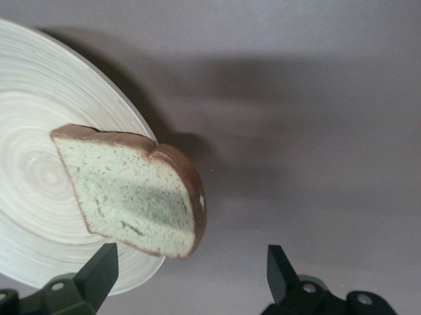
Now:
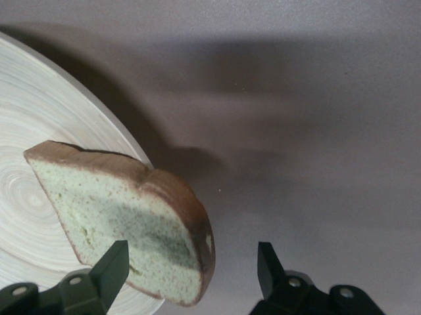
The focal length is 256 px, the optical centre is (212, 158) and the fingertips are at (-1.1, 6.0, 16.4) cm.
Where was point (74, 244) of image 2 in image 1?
[85, 214]
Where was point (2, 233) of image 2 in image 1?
[19, 208]
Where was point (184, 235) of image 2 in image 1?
[183, 194]
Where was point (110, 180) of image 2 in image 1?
[126, 151]
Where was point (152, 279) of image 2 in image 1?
[154, 238]
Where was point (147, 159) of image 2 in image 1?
[154, 137]
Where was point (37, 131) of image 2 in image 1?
[61, 116]
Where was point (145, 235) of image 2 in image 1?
[151, 197]
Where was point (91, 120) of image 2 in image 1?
[111, 105]
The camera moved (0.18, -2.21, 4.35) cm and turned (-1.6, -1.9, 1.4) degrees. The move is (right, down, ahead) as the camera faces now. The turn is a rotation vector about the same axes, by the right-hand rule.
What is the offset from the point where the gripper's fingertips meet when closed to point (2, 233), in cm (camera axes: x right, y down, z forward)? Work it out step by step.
In image 1: (19, 208)
Lens distortion: small
Without the rotation = (19, 208) rotated by (1.6, 1.9, -1.4) degrees = (34, 204)
Parallax in x = 34 - 2 = 32 px
Pixels from centre = 34 - 212 = -178 px
Depth = (focal length * move right - pixels from centre * move ahead) / parallax = (256 * 0.18 - (-178) * 4.35) / 32 = (46.08 - (-774.3)) / 32 = 820.38 / 32 = 25.6 cm
Right of the camera ~ -21.2 cm
Down from the camera ~ 7.6 cm
From the fingertips = (right, down, depth) - fingertips = (-21.2, 7.6, 25.6) - (-1.1, 6.0, 16.4) = (-20.1, 1.6, 9.2) cm
Between the fingers? no
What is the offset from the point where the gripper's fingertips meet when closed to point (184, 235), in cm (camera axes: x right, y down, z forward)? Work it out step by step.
In image 1: (183, 194)
Lens distortion: small
Without the rotation = (183, 194) rotated by (1.6, 1.9, -1.4) degrees = (192, 187)
Parallax in y = 187 - 235 = -48 px
Pixels from centre = 187 - 158 = 29 px
Depth = (focal length * move down - pixels from centre * move ahead) / parallax = (256 * (-2.21) - 29 * 4.35) / (-48) = (-565.76 - 126.15) / (-48) = -691.91 / (-48) = 14.4 cm
Right of the camera = (x - centre x) * depth / focal length = (184 - 212) * 14.4 / 256 = -1.6 cm
Down from the camera = (y - centre y) * depth / focal length = (235 - 158) * 14.4 / 256 = 4.3 cm
From the fingertips = (right, down, depth) - fingertips = (-1.6, 4.3, 14.4) - (-1.1, 6.0, 16.4) = (-0.5, -1.7, -2.0) cm
Between the fingers? no
